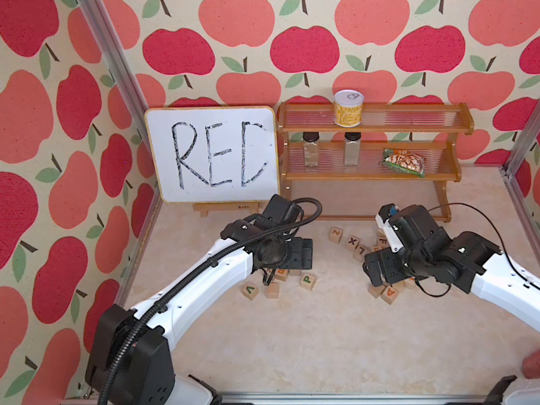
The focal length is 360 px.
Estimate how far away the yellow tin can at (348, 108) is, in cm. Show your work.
Edge pixels: (348, 88), (348, 128)
Physical span: about 9.9 cm
Span in pixels = 128 - 88 = 40 px
Distance = focal length * physical span / span in pixels = 360 * 9.9 / 40 = 89.1 cm
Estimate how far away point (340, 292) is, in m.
0.943
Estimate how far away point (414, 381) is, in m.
0.809
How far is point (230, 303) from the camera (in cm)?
92.2
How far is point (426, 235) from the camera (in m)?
0.586
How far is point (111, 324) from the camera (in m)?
0.432
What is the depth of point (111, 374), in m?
0.407
